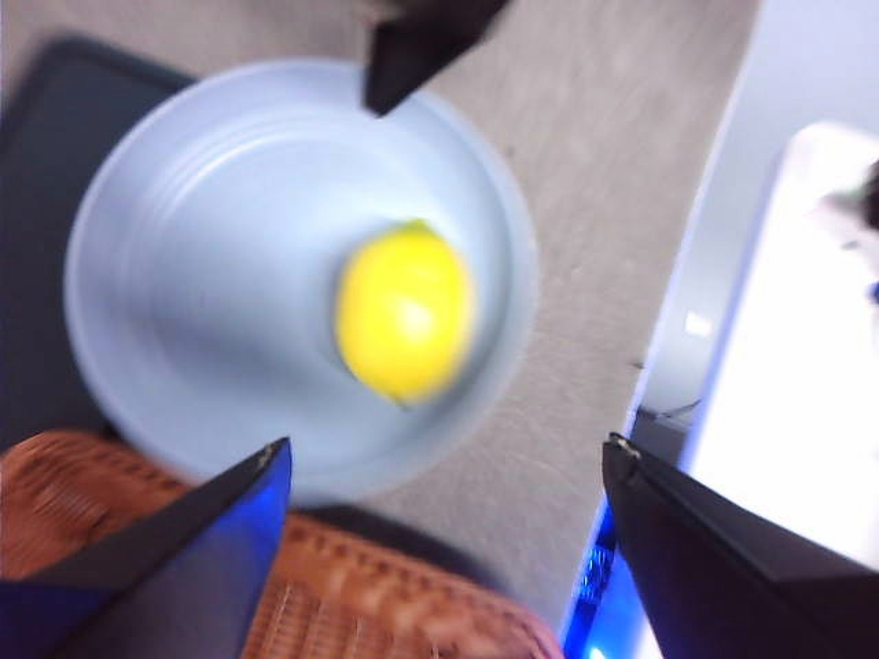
Distance and direction, both horizontal and vertical, from the gripper's aim to the plate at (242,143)? Roughly is fine. Say it as you would aloud.
Left one hundred one millimetres, then up fifty millimetres.

Along the approach vector, what's the offset from the TCP to the plate? Roughly is fine. Say it as you would aloud.
Two hundred three millimetres.

